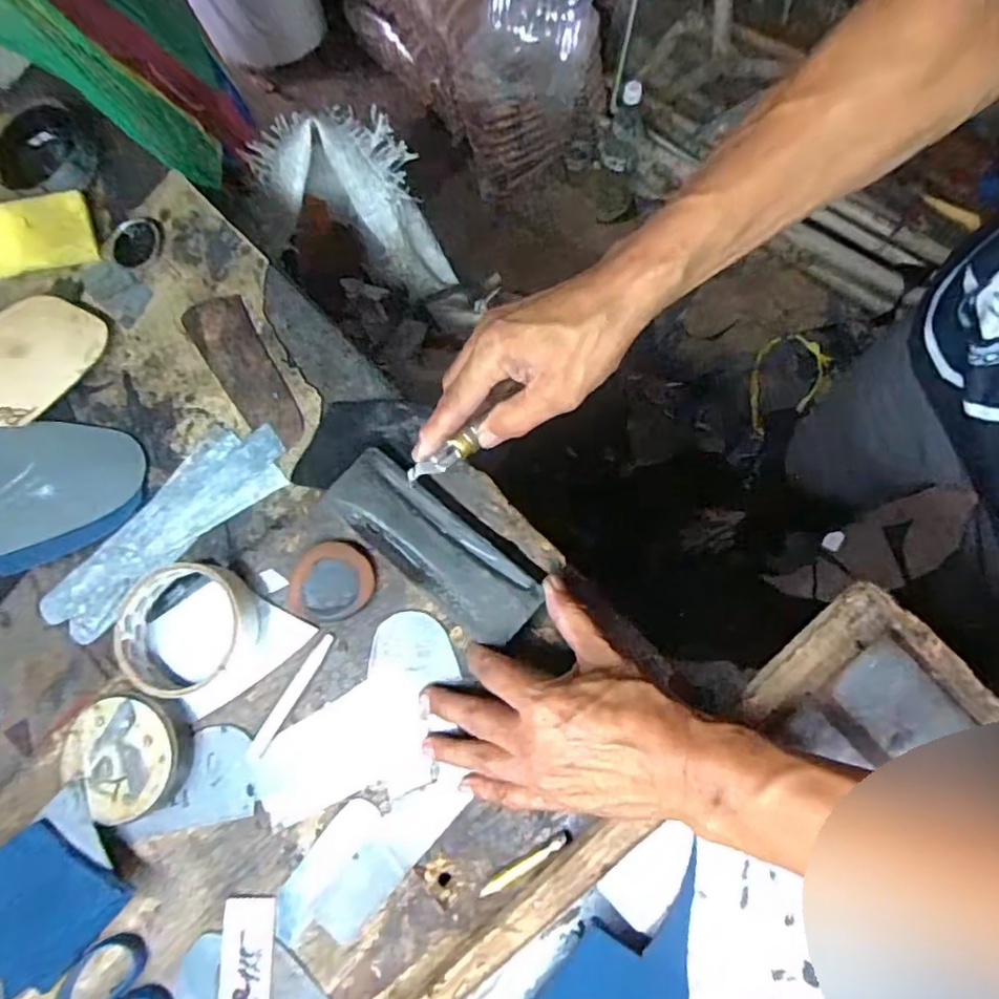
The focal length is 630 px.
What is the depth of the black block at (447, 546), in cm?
40.4
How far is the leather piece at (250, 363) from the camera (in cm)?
47.2
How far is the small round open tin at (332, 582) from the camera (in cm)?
41.0
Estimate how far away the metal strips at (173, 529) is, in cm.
45.7
